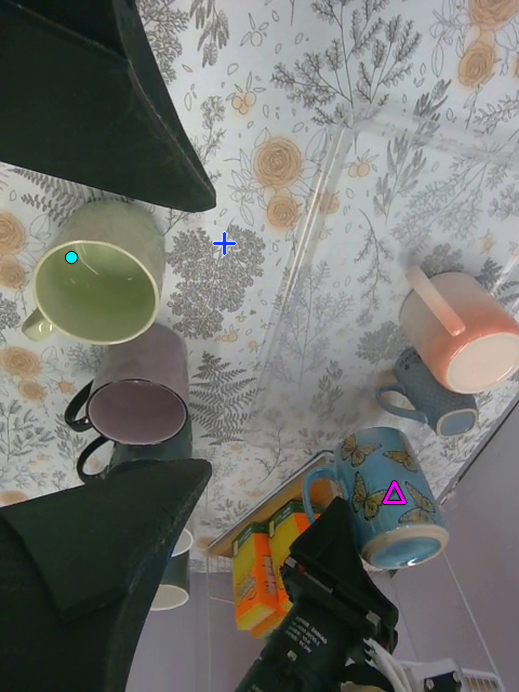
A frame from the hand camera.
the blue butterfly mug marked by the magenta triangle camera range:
39.1 centimetres.
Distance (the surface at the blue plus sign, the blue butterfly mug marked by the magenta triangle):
27.6 centimetres.
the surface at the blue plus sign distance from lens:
37.8 centimetres.
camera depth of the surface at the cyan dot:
35.8 centimetres.
